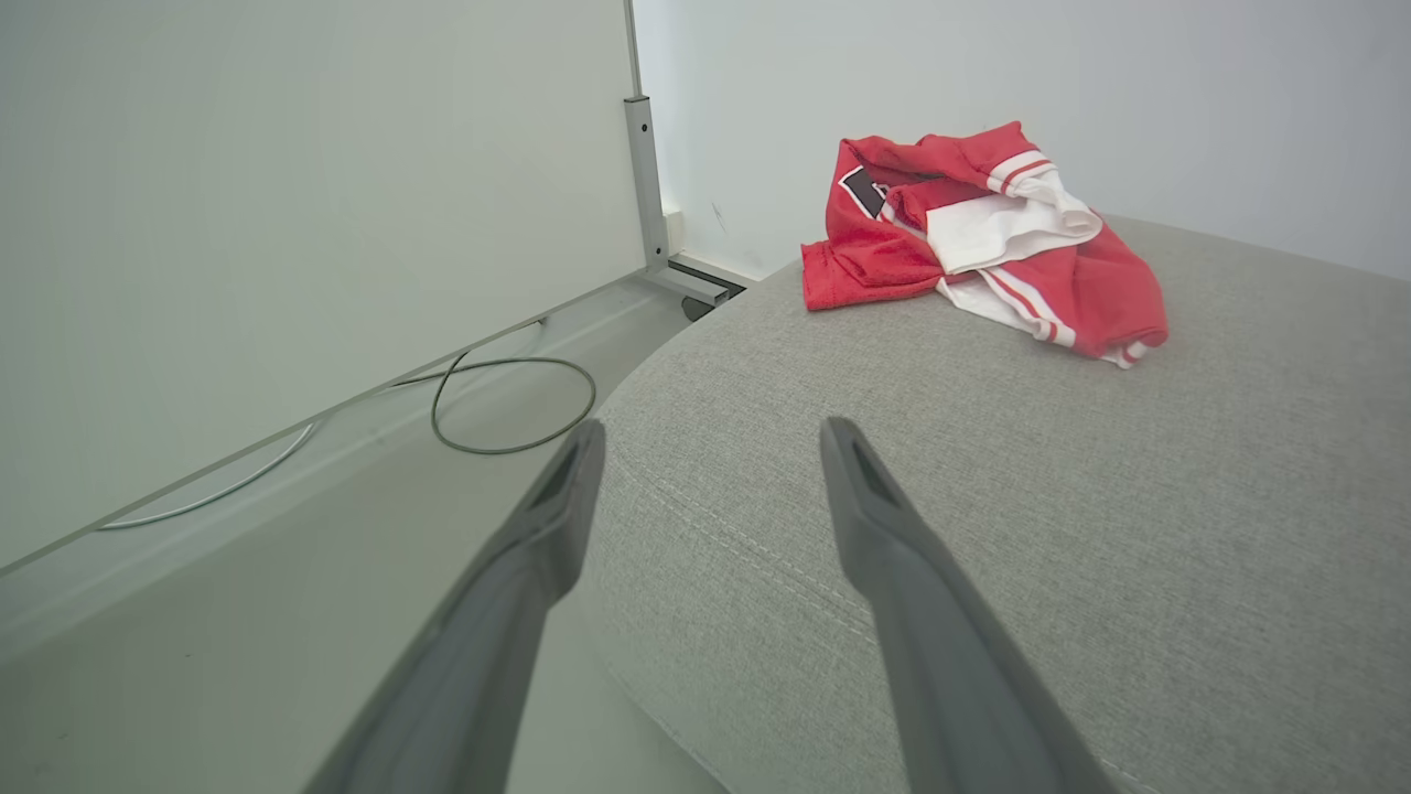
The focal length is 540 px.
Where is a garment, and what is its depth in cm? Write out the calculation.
Location: (957, 222)
Edge pixels: (829, 200), (1139, 258)
Span in pixels = sqrt((1139 - 829)**2 + (258 - 200)**2) = 315 px
True span ~ 19.0 cm
Depth = focal length * true span / span in pixels = 540 * 19.0 / 315 = 32.6 cm
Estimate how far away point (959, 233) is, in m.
0.340
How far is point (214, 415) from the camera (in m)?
0.613
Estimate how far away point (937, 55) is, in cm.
64.5
